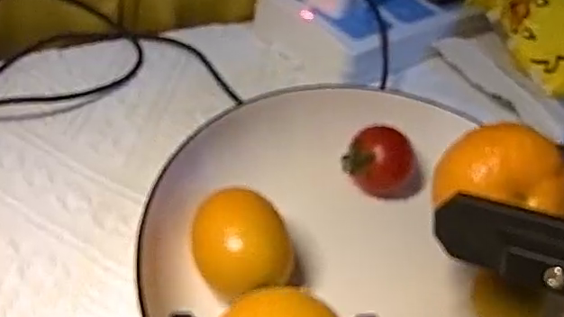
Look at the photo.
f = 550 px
If someone slid the bowl seen at (371,254) over to the red tomato seen at (381,157), would it travel up or down in the frame?
Up.
Compared with 6 centimeters, is the red tomato seen at (381,157) narrower? Yes or no?
Yes.
